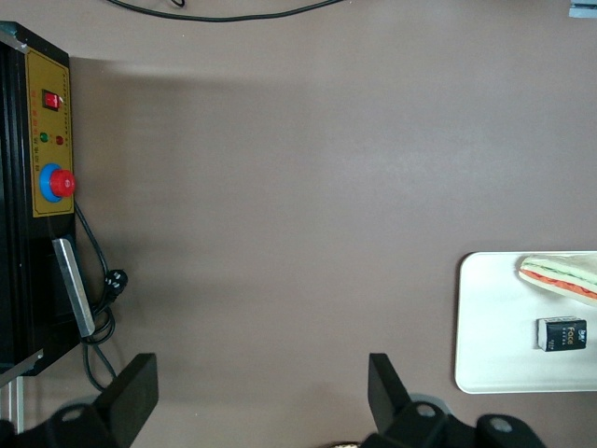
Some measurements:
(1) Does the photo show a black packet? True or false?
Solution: True.
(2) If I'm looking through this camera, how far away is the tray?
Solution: Approximately 624 mm.
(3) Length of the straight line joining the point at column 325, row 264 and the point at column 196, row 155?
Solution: Approximately 274 mm.
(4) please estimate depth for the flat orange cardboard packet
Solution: Flat orange cardboard packet not visible.
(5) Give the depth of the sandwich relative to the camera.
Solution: Approximately 547 mm.
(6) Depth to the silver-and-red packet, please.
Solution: Not found.
